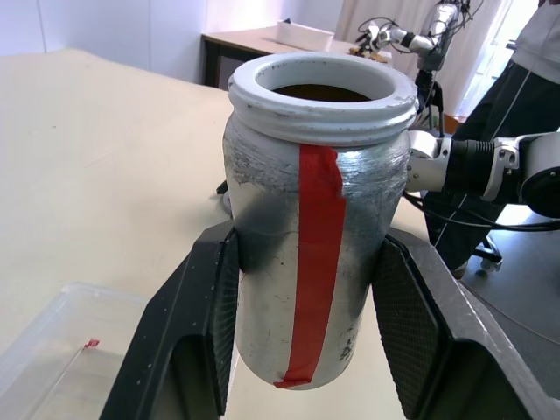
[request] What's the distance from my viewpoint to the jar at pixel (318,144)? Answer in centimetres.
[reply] 6.4 centimetres, roughly.
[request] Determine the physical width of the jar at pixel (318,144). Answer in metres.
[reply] I'd say 0.035 metres.
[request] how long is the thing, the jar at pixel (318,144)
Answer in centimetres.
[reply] That's around 9.2 centimetres.
